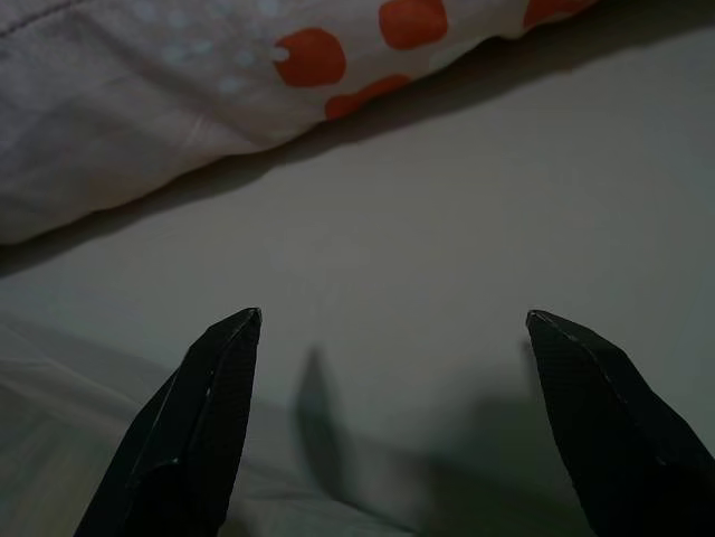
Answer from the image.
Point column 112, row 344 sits 0.189m from the camera.
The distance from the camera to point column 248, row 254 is 0.189m.
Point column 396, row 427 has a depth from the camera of 0.145m.
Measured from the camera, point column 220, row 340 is 0.087m away.
